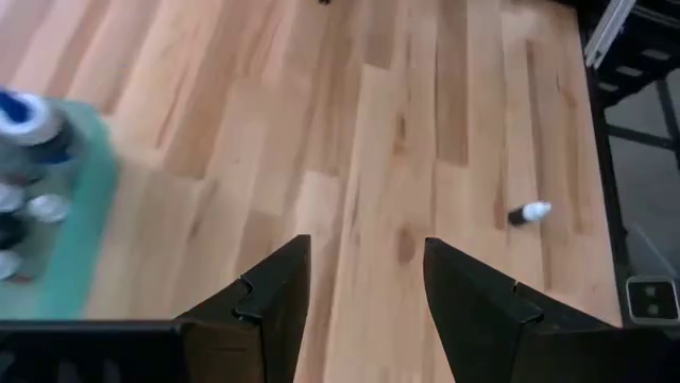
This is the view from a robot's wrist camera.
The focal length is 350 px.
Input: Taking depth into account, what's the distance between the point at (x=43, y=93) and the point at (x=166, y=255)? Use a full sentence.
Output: The point at (x=166, y=255) lies at a distance from the point at (x=43, y=93) of about 7.3 inches.
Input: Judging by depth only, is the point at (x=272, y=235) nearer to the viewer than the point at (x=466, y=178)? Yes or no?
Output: yes
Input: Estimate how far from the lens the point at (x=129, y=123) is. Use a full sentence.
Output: In this image, the depth of the point at (x=129, y=123) is roughly 12.2 inches.
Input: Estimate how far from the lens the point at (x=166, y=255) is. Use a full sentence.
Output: Along the camera's viewing axis, the point at (x=166, y=255) is 11.1 inches out.
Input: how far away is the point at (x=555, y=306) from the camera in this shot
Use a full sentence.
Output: The z-distance from the camera to the point at (x=555, y=306) is 2.5 inches.
